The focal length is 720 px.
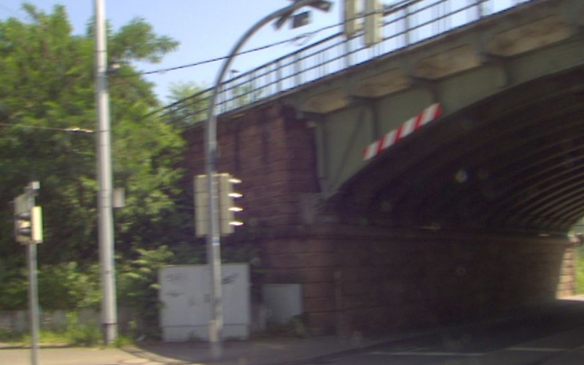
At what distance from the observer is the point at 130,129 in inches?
665

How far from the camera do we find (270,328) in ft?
56.6

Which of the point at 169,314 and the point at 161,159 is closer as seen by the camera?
the point at 169,314

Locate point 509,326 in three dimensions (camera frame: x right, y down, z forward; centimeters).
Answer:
(635, 411, 2174)

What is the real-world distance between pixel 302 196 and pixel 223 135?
3.31 metres

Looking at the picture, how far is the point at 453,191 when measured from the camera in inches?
909

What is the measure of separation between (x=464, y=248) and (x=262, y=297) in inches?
374

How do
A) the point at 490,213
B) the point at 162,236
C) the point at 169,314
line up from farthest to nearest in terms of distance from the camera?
the point at 490,213, the point at 162,236, the point at 169,314

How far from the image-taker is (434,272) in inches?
925

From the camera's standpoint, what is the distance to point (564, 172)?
25289 millimetres

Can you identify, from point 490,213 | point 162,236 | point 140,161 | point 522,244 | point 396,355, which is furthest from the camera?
point 522,244

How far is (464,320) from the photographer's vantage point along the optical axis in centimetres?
2271

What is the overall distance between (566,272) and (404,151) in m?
21.5

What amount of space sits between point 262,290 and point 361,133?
4.30 m

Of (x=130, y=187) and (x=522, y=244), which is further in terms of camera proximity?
(x=522, y=244)

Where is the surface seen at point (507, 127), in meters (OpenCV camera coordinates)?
(5.02, -1.20, 18.14)

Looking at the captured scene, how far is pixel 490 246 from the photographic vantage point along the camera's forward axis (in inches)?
1100

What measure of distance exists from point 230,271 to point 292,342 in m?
2.15

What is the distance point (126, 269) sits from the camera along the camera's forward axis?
1819 cm

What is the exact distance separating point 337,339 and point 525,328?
6.37 m

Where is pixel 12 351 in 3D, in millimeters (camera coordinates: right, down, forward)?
(-5898, 3397, 14262)

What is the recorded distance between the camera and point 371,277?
19.9m
